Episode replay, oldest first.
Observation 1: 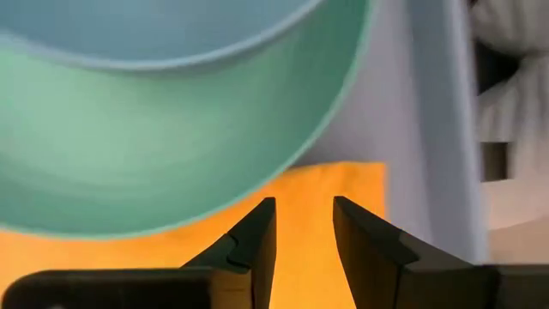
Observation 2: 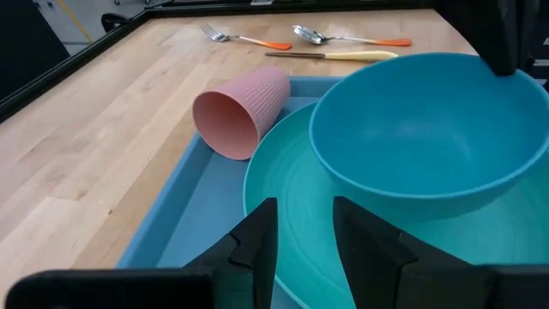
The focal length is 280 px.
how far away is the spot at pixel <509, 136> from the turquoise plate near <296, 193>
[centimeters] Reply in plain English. My estimate is 16.1 cm.
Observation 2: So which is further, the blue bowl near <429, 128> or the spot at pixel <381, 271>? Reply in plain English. The blue bowl near <429, 128> is deeper.
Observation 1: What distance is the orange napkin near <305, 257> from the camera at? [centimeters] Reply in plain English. It's about 16.1 cm away.
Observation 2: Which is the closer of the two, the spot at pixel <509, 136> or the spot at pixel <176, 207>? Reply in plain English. It looks like the spot at pixel <509, 136> is nearer.
